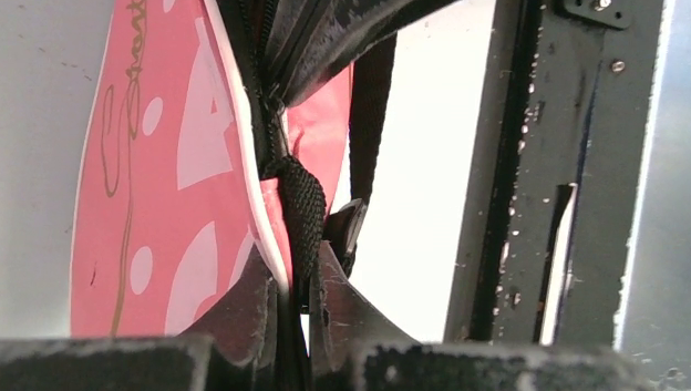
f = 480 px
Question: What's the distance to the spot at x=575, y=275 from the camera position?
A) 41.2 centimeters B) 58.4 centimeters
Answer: A) 41.2 centimeters

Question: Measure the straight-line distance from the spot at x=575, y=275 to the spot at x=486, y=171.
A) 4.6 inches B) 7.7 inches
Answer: A) 4.6 inches

